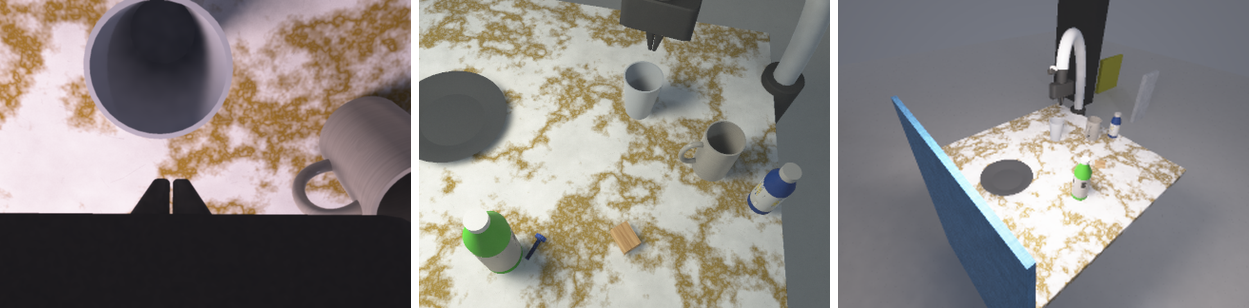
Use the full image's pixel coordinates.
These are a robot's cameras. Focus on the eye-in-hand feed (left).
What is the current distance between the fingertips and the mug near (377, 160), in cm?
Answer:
Distance is 17.3 cm.
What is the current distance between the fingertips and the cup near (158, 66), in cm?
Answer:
Distance is 17.4 cm.
